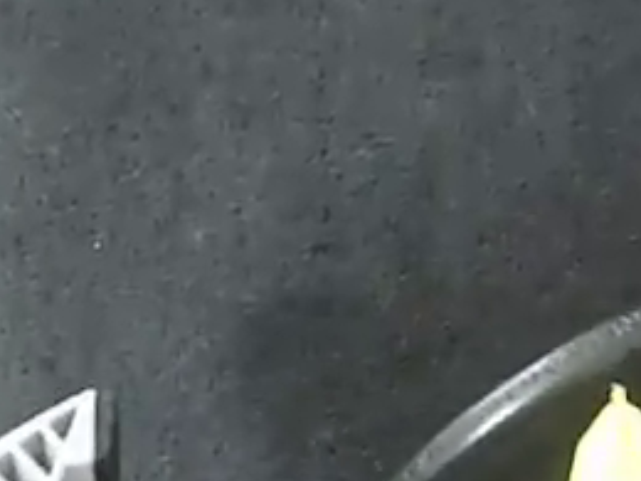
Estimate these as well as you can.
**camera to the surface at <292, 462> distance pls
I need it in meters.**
about 0.142 meters

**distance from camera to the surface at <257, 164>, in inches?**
about 5.6 inches

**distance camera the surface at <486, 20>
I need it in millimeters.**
about 140 millimeters

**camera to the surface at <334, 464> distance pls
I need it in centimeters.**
about 14.2 centimeters

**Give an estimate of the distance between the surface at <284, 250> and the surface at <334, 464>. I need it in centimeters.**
about 2.8 centimeters

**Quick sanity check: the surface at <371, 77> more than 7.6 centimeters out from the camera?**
yes

